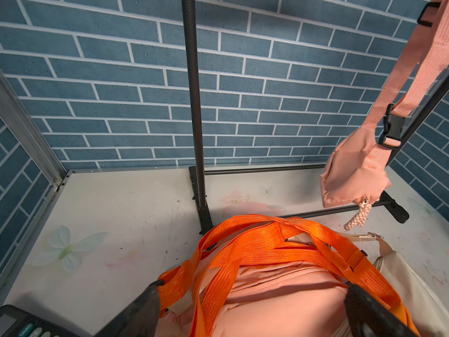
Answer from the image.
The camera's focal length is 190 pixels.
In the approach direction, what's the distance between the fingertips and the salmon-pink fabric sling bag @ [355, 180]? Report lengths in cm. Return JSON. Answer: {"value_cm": 28.1}
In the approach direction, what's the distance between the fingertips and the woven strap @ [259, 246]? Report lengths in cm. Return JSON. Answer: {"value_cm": 16.5}
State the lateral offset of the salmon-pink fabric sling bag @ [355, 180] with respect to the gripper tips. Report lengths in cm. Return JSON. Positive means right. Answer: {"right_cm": 20.9}
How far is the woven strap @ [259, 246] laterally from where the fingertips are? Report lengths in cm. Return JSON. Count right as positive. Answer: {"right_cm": 1.1}
